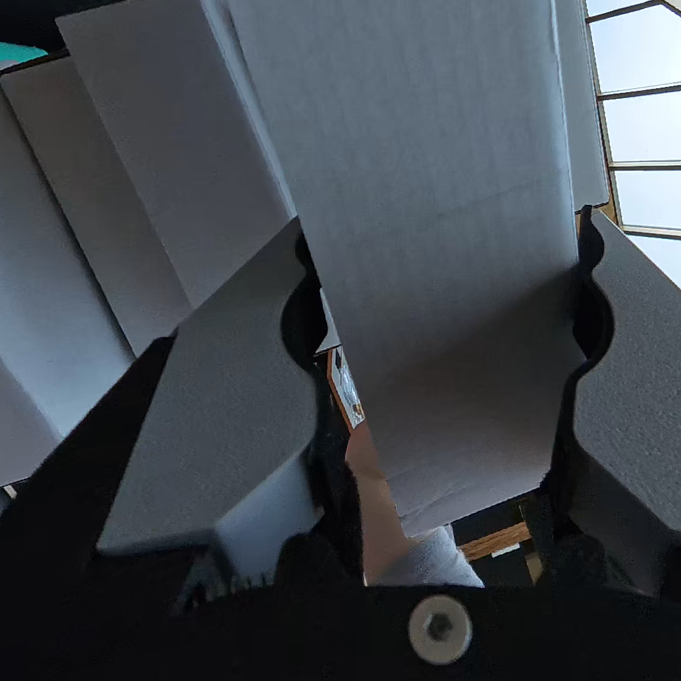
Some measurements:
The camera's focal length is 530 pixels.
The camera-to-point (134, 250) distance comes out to 27.1 cm.
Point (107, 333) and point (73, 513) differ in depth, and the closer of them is point (73, 513).
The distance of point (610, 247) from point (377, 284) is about 5.0 cm.
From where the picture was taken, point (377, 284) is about 10.2 cm away.
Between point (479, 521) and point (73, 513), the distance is 337.9 cm.
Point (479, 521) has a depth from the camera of 317.9 cm.
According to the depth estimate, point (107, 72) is 20.0 cm from the camera.
